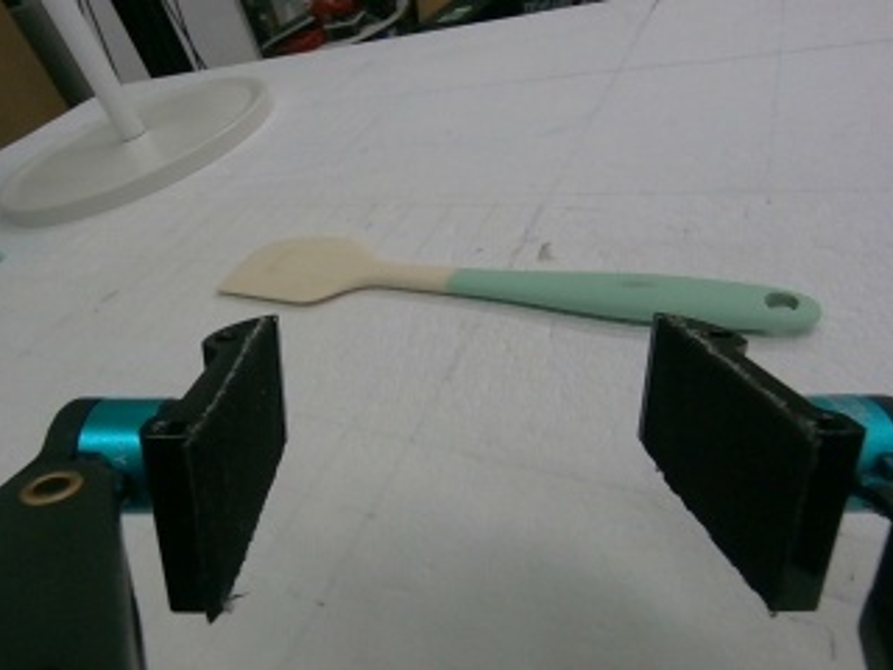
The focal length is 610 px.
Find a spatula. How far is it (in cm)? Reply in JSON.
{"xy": [299, 272], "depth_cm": 24.5}
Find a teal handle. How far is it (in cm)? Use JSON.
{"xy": [749, 308], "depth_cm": 15.8}
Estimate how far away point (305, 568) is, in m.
0.144
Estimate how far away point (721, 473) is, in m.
0.080
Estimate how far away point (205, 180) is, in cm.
36.6
